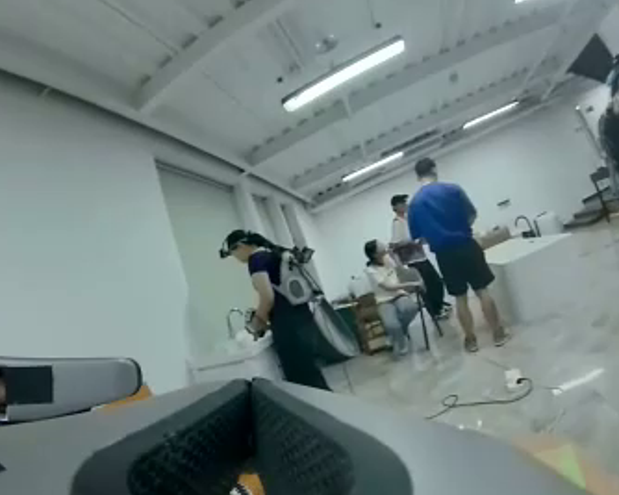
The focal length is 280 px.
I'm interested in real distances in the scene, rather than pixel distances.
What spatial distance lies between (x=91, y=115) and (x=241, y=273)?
2303 millimetres

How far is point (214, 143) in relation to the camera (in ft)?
9.93

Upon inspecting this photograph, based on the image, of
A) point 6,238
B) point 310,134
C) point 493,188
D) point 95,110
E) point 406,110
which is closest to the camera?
point 6,238

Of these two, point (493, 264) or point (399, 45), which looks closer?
point (399, 45)

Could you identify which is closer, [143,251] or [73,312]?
[73,312]

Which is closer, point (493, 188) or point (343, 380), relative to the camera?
point (343, 380)

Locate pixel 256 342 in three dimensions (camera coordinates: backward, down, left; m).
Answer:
(-1.783, 0.630, 0.335)

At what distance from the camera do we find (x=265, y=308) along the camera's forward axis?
6.009 ft

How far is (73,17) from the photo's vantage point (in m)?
1.04

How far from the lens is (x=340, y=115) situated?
351.5 centimetres

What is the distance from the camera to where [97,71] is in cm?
150.3

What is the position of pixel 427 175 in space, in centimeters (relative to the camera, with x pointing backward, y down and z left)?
(-255.5, -65.8, -110.5)

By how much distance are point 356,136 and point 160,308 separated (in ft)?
14.00

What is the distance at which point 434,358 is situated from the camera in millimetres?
2609

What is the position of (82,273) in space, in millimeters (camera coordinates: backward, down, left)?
(-1223, 153, 1232)

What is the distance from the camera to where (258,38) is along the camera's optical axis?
1.97m

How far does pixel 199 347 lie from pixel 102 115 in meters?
2.00

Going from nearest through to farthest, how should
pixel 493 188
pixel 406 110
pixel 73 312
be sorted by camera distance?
pixel 73 312 → pixel 406 110 → pixel 493 188

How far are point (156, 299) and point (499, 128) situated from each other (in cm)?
690.1

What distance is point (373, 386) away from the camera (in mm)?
2480

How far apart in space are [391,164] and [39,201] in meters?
5.69

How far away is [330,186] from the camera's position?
5.82m

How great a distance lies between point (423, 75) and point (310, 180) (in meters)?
2.75
